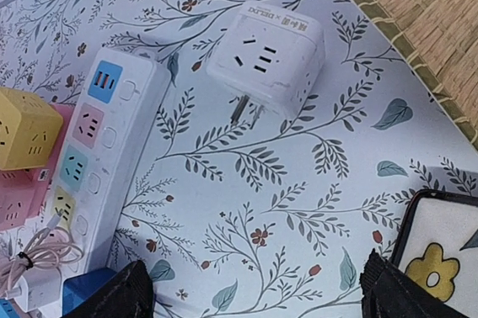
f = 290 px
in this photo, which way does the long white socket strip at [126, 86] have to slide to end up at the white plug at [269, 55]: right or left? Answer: right
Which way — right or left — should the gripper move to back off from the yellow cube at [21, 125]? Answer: right
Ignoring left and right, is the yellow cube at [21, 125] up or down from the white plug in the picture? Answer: down
